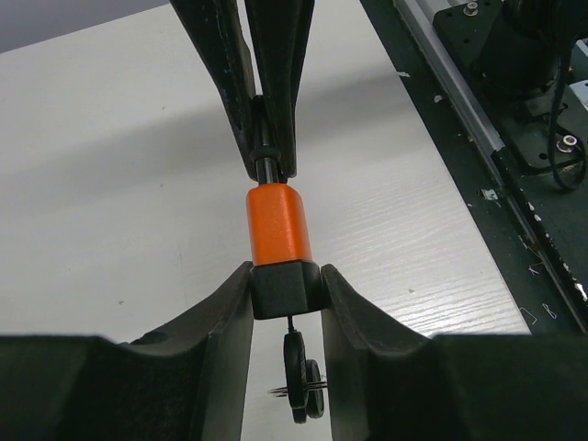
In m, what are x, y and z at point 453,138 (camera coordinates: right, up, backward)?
(0.148, 0.082, -0.334)

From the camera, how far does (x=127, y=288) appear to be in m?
0.296

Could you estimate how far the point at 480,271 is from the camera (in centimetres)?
26.7

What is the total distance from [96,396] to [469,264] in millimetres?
282

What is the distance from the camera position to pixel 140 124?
0.366 meters

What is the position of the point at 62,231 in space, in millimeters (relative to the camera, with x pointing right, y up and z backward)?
(-215, -5, -326)

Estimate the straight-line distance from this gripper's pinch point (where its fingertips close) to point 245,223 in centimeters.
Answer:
16.2

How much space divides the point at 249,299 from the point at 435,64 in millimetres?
350

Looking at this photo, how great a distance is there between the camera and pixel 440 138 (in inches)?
13.19

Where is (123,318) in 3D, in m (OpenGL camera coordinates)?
(-0.139, -0.075, -0.285)

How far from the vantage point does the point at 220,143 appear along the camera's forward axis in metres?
0.343

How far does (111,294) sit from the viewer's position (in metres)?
0.295

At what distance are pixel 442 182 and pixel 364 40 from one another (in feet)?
0.598

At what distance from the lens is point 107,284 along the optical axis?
299mm

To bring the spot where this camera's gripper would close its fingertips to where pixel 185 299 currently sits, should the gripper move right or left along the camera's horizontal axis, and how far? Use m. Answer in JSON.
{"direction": "left", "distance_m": 0.085}

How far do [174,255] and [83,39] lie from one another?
0.328 meters

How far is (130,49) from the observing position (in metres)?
0.414

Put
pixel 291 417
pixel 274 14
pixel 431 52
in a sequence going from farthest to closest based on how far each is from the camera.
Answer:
1. pixel 431 52
2. pixel 291 417
3. pixel 274 14

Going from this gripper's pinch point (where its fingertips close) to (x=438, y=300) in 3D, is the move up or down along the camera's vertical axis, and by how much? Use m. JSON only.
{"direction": "down", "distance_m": 0.037}

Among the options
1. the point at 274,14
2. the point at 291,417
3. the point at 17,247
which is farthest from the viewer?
the point at 17,247

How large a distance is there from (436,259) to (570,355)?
0.837 feet

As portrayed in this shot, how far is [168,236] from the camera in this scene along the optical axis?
31.0cm

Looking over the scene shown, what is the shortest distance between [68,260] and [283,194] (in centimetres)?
28.0

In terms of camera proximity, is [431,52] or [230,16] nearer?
[230,16]

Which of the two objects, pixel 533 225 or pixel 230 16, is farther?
pixel 533 225

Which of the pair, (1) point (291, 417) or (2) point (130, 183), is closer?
(1) point (291, 417)

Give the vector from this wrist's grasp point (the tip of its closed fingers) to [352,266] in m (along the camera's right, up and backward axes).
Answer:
(0.048, -0.014, -0.130)
